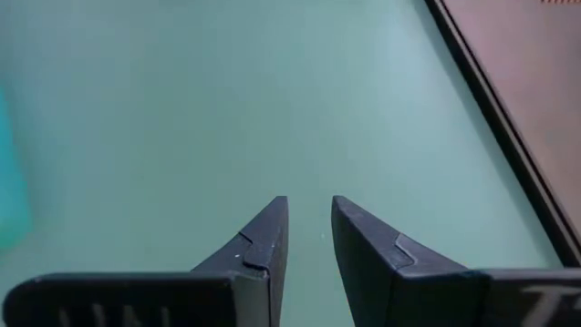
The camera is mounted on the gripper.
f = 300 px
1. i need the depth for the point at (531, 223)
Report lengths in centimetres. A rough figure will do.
It's roughly 30 cm from the lens.
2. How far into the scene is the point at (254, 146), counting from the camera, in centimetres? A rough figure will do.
Estimated at 27 cm.
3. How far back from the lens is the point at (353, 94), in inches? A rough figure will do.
Around 12 in.
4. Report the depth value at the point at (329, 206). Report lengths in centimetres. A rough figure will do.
Approximately 27 cm.
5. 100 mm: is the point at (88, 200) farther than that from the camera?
Yep
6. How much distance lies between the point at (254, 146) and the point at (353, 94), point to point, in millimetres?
Somewhere around 123 mm.
